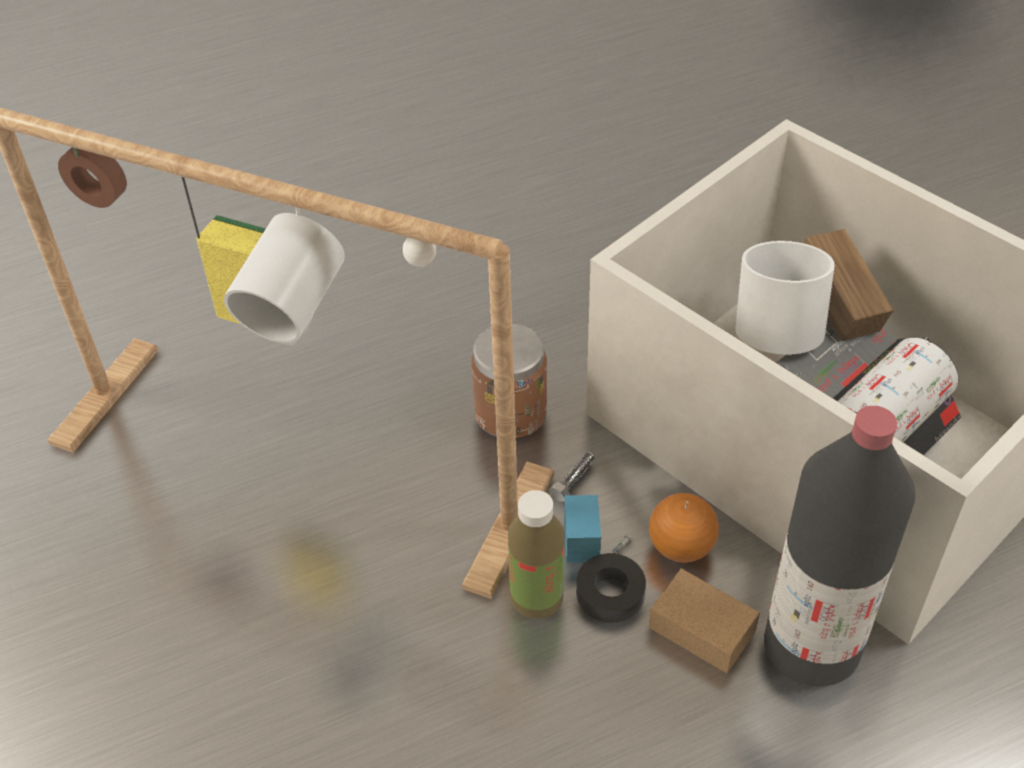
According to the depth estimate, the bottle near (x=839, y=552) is 0.99 m from the camera.
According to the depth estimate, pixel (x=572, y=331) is 1.45 m from the camera.
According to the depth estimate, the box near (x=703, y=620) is 1.15 m from the camera.
